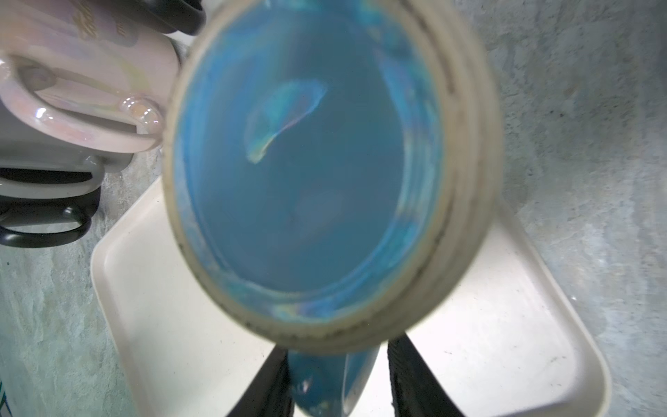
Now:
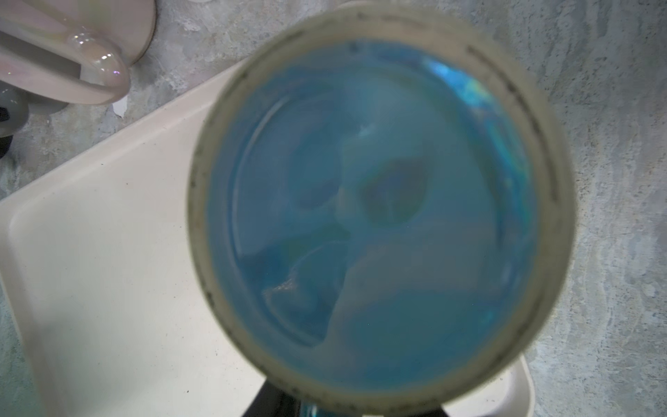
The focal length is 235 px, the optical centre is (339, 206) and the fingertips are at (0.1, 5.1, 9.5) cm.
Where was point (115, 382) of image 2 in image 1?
[187, 388]
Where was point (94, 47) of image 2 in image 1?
[138, 107]
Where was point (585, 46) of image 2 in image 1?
out of view
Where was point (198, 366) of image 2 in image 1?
[249, 368]
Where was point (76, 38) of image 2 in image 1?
[125, 103]
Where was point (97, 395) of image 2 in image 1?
[176, 400]
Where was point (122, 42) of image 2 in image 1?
[158, 98]
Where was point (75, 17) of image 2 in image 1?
[125, 88]
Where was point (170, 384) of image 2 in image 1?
[228, 387]
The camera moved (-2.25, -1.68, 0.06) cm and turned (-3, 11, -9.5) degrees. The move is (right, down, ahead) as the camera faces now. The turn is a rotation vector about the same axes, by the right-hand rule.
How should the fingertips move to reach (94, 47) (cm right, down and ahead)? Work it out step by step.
Match in image 1: (138, 107)
Lens distortion: small
Without the rotation = (138, 107) rotated by (3, -11, 9.5) degrees = (62, 24)
Shift in x = 62 - 94 = -32 px
Pixels from centre = 62 - 339 = -277 px
Depth = (focal length * move right - pixels from centre * move ahead) / shift = (235 * (-2.25) - (-277) * 0.06) / (-32) = (-528.75 - (-16.62)) / (-32) = -512.13 / (-32) = 16.0 cm
Right of the camera ≈ -16.8 cm
Down from the camera ≈ -10.1 cm
From the fingertips = (right, down, depth) - fingertips = (-16.8, -10.1, 16.0) - (0.1, 5.1, 9.5) = (-16.9, -15.2, 6.5) cm
If I closed now, would that point be between the fingertips? no
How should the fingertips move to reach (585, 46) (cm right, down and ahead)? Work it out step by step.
Match in image 1: out of view, so can't triangulate
Depth ≈ 14.0 cm
Right of the camera ≈ 14.7 cm
Down from the camera ≈ -8.9 cm
From the fingertips = (right, down, depth) - fingertips = (14.7, -8.9, 14.0) - (0.1, 5.1, 9.5) = (14.6, -14.0, 4.5) cm
If I closed now, would that point be between the fingertips? no
